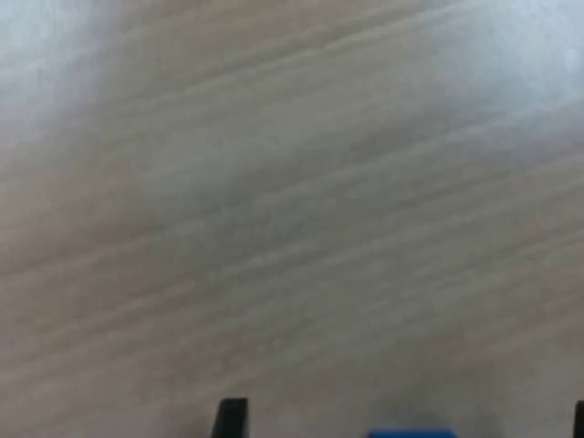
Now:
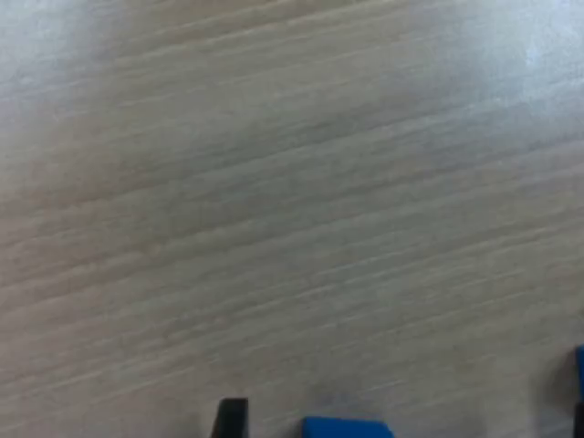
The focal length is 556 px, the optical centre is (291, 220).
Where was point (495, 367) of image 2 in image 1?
[558, 371]
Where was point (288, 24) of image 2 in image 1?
[329, 47]
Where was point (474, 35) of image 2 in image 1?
[512, 43]
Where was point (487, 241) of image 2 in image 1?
[541, 245]
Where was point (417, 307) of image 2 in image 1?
[476, 316]
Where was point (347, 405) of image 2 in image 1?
[413, 418]
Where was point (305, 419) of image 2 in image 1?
[370, 434]
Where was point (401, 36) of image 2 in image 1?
[439, 50]
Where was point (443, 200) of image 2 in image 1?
[493, 207]
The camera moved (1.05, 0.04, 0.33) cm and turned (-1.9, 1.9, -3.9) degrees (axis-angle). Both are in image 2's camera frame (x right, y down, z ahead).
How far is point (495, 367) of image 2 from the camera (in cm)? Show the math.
Match in image 1: (558, 371)
Lens distortion: small
Corrected for the turn = (558, 371) rotated by (1.9, -1.9, 3.9) degrees = (524, 366)
Parallax in x = 524 − 495 = 29 px
Pixels from centre = 524 − 291 = 233 px
Depth = (focal length × move right − pixels from centre × move ahead) ÷ parallax = (556 × 1.05 − 233 × 0.33) ÷ 29 = (583.8 − 76.89) ÷ 29 = 506.91 ÷ 29 = 17.5 cm
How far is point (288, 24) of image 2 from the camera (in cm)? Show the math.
Match in image 1: (329, 47)
Lens distortion: small
Corrected for the turn = (329, 47) rotated by (1.9, -1.9, 3.9) degrees = (323, 29)
Parallax in x = 323 − 288 = 35 px
Pixels from centre = 323 − 291 = 32 px
Depth = (focal length × move right − pixels from centre × move ahead) ÷ parallax = (556 × 1.05 − 32 × 0.33) ÷ 35 = (583.8 − 10.56) ÷ 35 = 573.24 ÷ 35 = 16.4 cm
